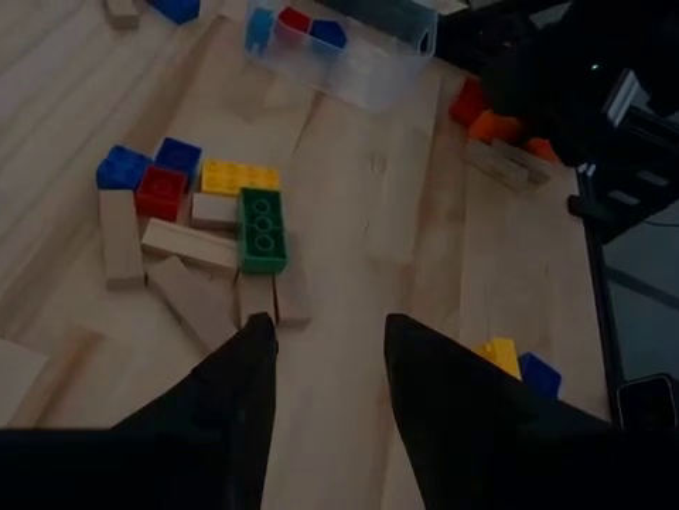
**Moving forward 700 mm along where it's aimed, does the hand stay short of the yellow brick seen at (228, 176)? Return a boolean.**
false

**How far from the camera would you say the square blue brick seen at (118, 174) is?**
347 mm.

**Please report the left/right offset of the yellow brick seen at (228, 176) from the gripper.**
64 mm left to line up with the yellow brick seen at (228, 176).

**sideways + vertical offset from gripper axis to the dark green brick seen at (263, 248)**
The sideways and vertical offset from the gripper's axis to the dark green brick seen at (263, 248) is 33 mm left and 53 mm down.

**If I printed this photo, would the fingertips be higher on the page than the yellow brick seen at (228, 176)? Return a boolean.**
False.

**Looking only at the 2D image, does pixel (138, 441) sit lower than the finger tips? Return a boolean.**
True.

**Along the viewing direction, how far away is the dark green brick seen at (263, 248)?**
Estimated at 338 mm.

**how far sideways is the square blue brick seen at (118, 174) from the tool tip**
144 mm left or so.

